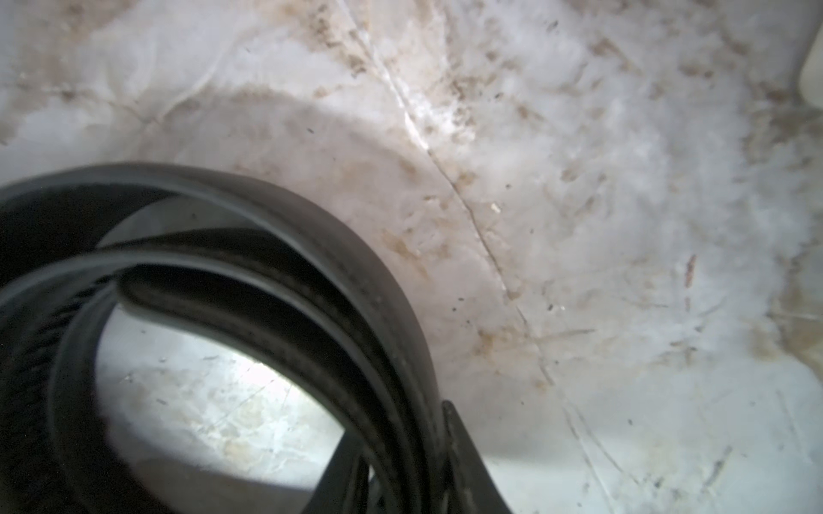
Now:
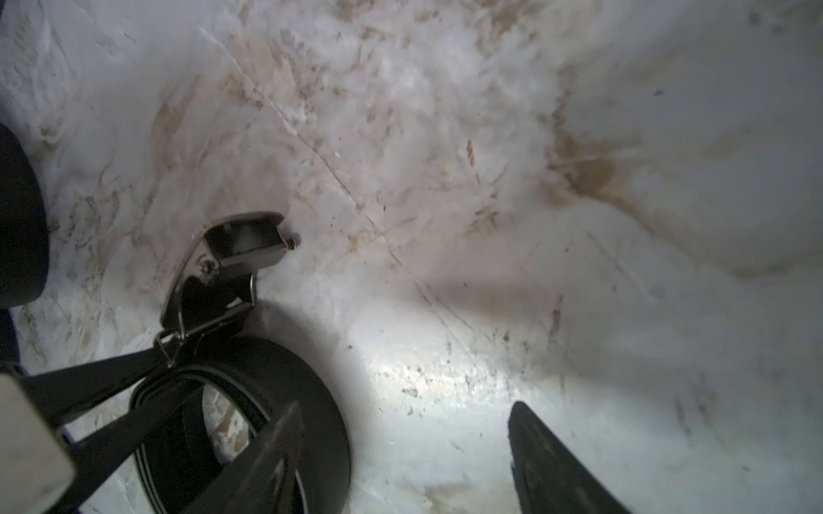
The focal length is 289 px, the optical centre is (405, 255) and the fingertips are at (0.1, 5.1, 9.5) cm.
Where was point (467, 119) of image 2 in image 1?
[699, 228]
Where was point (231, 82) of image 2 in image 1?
out of view
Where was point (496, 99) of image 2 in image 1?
[740, 218]
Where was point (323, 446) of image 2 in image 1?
out of view
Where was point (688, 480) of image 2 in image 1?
out of view
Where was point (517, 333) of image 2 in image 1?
[671, 479]
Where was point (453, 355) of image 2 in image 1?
[588, 498]
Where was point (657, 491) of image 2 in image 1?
out of view
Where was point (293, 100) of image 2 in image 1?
[436, 91]
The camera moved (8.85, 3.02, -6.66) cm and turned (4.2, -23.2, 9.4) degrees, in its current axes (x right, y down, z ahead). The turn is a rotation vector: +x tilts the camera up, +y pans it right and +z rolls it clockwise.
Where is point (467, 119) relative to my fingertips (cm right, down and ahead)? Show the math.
Same point in image 1: (699, 228)
Lens distortion: small
With the camera's turn undone = (699, 228) rotated by (-4.2, 23.2, -9.4) degrees = (1112, 130)
Shift in x = 1112 - 467 = 645 px
Pixels from centre = 1112 - 405 = 707 px
Depth = (focal length × move right - pixels from centre × move ahead) / shift = (289 × 8.85 - 707 × (-6.66)) / 645 = (2557.65 - (-4708.62)) / 645 = 7266.27 / 645 = 11.3 cm
Right of the camera ≈ 2.4 cm
Down from the camera ≈ -5.0 cm
From the fingertips = (right, down, depth) - fingertips = (2.4, -5.0, 11.3) - (0.1, 5.1, 9.5) = (2.3, -10.1, 1.8) cm
Between the fingers? no
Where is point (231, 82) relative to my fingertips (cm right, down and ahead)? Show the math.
Same point in image 1: out of view, so can't triangulate
Depth by eye ≈ 15.5 cm
Right of the camera ≈ -9.3 cm
Down from the camera ≈ -8.7 cm
From the fingertips = (right, down, depth) - fingertips = (-9.3, -8.7, 15.5) - (0.1, 5.1, 9.5) = (-9.4, -13.8, 6.0) cm
Between the fingers? no
